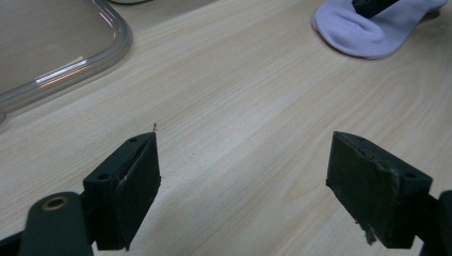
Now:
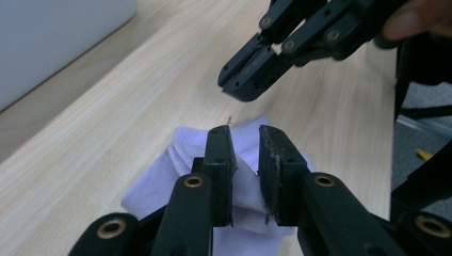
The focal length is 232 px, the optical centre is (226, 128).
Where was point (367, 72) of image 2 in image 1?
out of view
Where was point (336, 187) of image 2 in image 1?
on the gripper
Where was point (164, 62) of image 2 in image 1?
out of view
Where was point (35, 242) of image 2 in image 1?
[253, 31]
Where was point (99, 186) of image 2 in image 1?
[285, 21]
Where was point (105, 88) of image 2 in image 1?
out of view
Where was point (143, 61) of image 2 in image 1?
out of view
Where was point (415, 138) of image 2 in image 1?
out of view
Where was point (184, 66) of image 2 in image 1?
out of view
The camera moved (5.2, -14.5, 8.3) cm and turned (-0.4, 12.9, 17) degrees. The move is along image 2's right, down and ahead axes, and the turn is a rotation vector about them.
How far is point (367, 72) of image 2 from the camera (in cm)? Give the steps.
In image 1: out of view, so can't triangulate
Estimated depth ≈ 25.3 cm
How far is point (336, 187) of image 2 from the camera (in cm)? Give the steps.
In image 1: it moves with the camera, so can't triangulate
Estimated depth ≈ 6.6 cm
